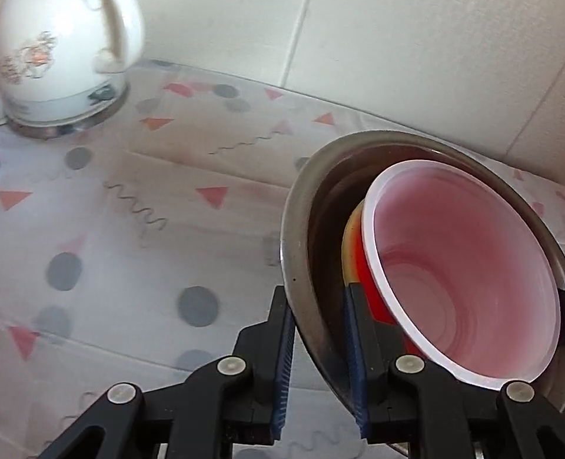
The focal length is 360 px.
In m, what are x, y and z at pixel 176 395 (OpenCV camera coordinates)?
(-0.026, 0.039, 0.077)

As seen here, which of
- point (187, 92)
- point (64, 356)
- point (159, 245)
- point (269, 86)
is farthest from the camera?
point (269, 86)

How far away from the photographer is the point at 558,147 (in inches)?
19.49

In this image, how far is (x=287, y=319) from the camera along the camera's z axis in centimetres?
10.3

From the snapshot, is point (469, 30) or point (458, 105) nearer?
point (469, 30)

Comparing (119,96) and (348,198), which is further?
(119,96)

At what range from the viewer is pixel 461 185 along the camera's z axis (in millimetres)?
168

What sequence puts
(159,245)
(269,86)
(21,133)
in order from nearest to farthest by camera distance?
(159,245), (21,133), (269,86)

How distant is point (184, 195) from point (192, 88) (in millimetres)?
168

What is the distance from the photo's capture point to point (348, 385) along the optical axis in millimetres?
99

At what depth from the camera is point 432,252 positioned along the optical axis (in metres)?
0.182

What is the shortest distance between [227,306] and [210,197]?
0.101m

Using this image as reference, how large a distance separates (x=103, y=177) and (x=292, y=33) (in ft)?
0.897

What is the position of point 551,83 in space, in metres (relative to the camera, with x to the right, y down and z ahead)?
(0.407, -0.216, 0.404)

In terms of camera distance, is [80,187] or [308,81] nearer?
[80,187]

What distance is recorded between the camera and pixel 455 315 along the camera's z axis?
0.567 ft

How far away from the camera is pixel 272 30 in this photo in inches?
15.21

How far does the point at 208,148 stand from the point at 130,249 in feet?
0.438

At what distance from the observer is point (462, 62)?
401 mm

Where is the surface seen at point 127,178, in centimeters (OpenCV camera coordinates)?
(-13.6, -4.2, 29.3)

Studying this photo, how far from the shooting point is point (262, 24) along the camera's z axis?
1.249ft

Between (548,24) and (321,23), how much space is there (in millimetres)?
320

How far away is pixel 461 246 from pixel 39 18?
362 millimetres
